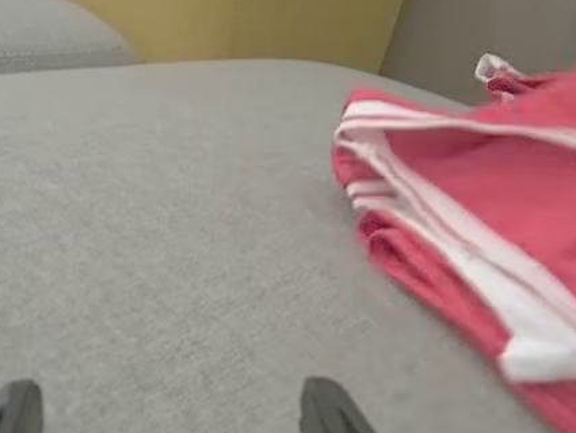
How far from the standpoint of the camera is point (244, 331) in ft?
0.638

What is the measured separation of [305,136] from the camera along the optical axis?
395 mm

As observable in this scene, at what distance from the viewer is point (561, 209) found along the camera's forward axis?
23.7 centimetres

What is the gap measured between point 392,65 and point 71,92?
0.634 m

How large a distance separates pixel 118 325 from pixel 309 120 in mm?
270

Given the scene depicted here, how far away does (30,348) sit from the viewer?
0.159 metres

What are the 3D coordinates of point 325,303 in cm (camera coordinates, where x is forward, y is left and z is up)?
(22.5, -1.2, -2.9)

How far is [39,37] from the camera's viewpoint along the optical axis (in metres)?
0.615

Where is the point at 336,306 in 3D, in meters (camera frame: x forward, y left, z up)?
(0.225, -0.016, -0.030)

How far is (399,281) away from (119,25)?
57.5 centimetres

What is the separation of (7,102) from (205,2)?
39.3cm

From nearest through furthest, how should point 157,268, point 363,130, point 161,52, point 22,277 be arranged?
point 22,277 → point 157,268 → point 363,130 → point 161,52

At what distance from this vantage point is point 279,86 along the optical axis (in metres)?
0.491

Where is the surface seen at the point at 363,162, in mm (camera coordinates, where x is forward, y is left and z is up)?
(273, -28, 20)

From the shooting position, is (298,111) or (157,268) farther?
(298,111)

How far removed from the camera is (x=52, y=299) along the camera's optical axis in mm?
181

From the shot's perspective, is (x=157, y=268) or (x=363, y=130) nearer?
(x=157, y=268)

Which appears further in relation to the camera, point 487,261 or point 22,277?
point 487,261

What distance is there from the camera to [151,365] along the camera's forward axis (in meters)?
0.167

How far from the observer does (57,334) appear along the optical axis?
0.167 meters

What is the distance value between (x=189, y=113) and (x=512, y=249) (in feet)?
0.676

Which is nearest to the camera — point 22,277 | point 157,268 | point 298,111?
point 22,277

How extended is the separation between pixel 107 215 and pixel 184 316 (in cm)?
6.5
